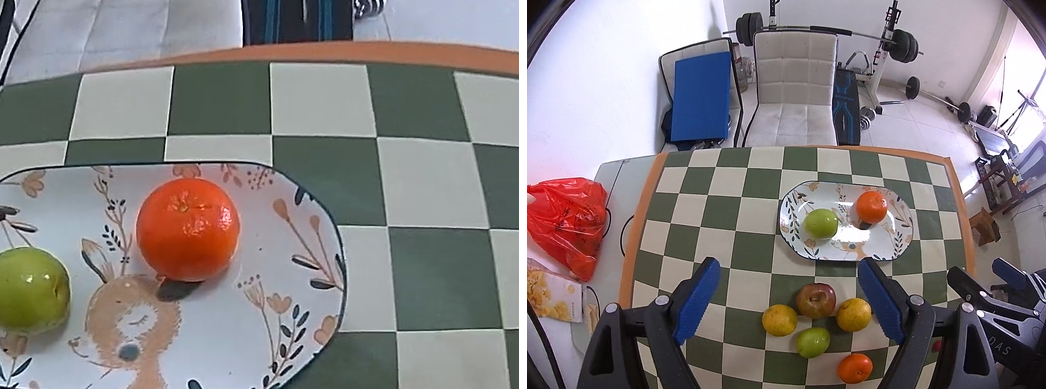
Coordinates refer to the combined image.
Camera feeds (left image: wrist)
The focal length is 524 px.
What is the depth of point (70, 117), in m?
0.406
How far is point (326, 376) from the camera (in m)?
0.322
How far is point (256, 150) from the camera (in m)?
0.383
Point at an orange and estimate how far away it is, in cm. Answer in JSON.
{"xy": [188, 230], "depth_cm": 30.2}
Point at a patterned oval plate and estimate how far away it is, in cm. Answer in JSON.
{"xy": [275, 361], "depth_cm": 31.0}
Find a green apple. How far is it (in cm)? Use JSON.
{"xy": [23, 286], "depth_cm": 29.6}
